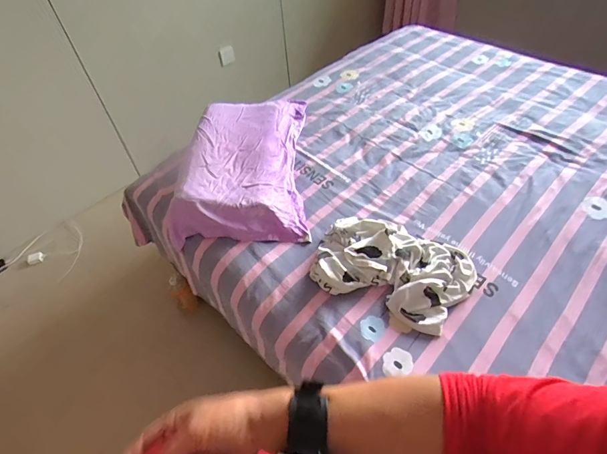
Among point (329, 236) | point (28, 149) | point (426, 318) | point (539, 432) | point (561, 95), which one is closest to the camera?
point (539, 432)

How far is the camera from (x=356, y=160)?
130.5 cm

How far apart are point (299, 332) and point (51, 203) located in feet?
4.89

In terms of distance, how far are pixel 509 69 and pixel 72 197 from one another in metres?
2.02

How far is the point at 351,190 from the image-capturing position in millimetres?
1214

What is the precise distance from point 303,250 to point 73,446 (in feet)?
5.60

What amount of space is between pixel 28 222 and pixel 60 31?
841 mm

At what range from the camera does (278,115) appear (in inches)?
54.23

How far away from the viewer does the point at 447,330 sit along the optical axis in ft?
2.97

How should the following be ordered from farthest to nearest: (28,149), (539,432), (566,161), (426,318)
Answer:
(28,149)
(566,161)
(426,318)
(539,432)

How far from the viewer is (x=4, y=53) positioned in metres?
1.49

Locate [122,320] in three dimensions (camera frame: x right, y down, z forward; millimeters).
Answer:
(-928, 482, 1957)

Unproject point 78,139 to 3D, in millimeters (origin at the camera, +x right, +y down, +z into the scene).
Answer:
(-1031, -400, 1747)

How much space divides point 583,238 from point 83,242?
79.36 inches

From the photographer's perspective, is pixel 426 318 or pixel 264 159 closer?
pixel 426 318

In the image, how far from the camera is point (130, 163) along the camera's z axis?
1869 mm

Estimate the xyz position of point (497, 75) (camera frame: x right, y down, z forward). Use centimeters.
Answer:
(78.3, -61.3, 154.2)

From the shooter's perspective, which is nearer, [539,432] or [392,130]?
[539,432]

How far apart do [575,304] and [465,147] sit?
605mm

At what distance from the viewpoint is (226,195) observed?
3.702 feet

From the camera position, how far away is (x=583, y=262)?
102.4 cm

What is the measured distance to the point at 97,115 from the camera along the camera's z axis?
5.629 feet

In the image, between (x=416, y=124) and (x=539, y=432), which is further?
(x=416, y=124)
